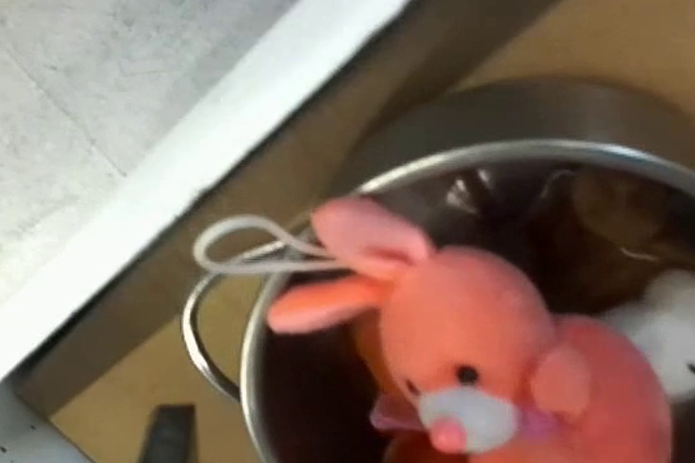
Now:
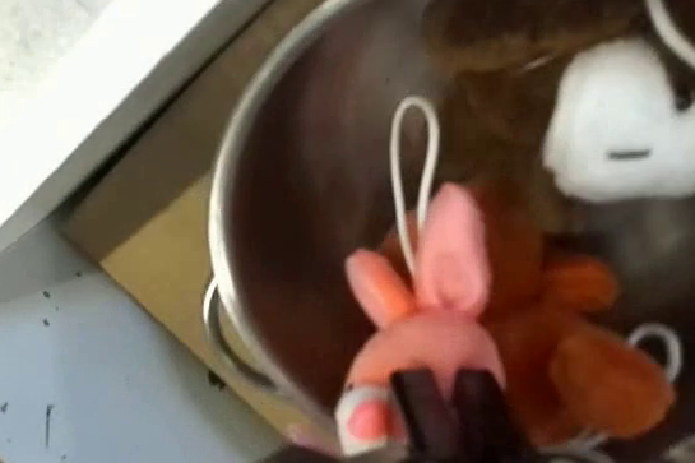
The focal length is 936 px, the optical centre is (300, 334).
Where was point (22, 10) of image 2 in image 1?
[12, 117]
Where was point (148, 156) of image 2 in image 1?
[90, 330]
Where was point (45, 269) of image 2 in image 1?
[1, 424]
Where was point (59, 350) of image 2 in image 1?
out of view
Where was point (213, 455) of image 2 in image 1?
out of view
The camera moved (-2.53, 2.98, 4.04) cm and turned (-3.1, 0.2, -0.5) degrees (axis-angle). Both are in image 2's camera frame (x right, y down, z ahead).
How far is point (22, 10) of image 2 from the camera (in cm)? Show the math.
Same point in image 1: (12, 117)
Lens distortion: small
Corrected for the turn = (12, 117) rotated by (3.1, -0.2, 0.5) degrees = (6, 60)
Shift in y = 60 - 10 = 50 px
Pixels from centre = 60 - 334 = -274 px
Depth = (focal length * move down - pixels from centre * move ahead) / shift = (936 * 2.98 - (-274) * 4.04) / 50 = (2789.28 - (-1106.96)) / 50 = 3896.24 / 50 = 77.9 cm
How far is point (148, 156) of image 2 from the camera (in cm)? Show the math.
Same point in image 1: (90, 330)
Lens distortion: small
Corrected for the turn = (90, 330) rotated by (3.1, -0.2, 0.5) degrees = (86, 277)
Shift in y = 277 - 156 = 121 px
Pixels from centre = 277 - 334 = -57 px
Depth = (focal length * move down - pixels from centre * move ahead) / shift = (936 * 2.98 - (-57) * 4.04) / 121 = (2789.28 - (-230.28)) / 121 = 3019.56 / 121 = 25.0 cm
